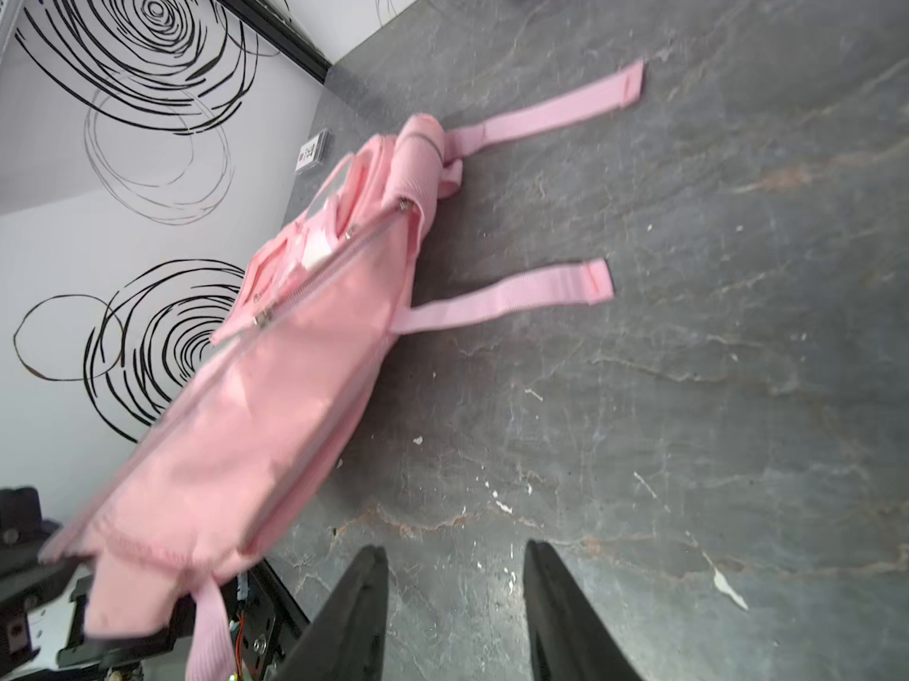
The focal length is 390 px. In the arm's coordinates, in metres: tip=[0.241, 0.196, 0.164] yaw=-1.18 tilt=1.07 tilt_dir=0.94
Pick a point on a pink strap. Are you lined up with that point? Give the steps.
Pink strap: at (561, 285)
Where the gripper would land if it went straight down: (659, 531)
Gap right in the picture ≈ -0.037 m
Gap up in the picture ≈ 0.147 m
Picture right, in the arm's axes = (cos(yaw), sin(yaw)) = (cos(-1.18), sin(-1.18)) = (0.381, -0.925)
Picture up, in the arm's axes = (-sin(yaw), cos(yaw)) = (0.925, 0.381)
Move = gap right × picture right + gap up × picture up = -0.037 × (0.381, -0.925) + 0.147 × (0.925, 0.381) = (0.122, 0.090) m
New position = tip + move = (0.241, 0.196) + (0.122, 0.090) = (0.363, 0.286) m
Distance to move = √(0.122² + 0.090²) = 0.152 m
Lined up (within 0.02 m)? 0.152 ≥ 0.02, so no
